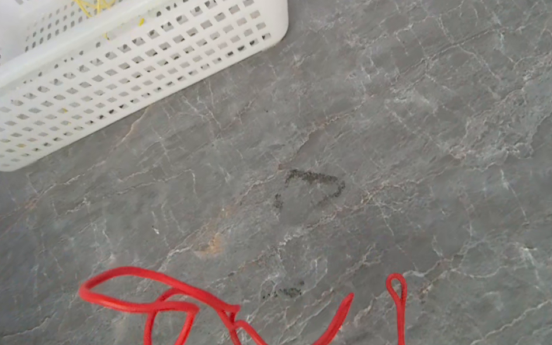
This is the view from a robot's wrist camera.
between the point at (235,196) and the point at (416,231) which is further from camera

The point at (235,196)

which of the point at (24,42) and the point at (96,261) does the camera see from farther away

The point at (24,42)

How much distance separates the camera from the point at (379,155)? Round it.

About 26 centimetres

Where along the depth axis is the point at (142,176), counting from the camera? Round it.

About 32 centimetres

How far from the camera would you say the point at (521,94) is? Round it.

About 24 centimetres

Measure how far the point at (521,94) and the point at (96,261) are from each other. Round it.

About 31 centimetres

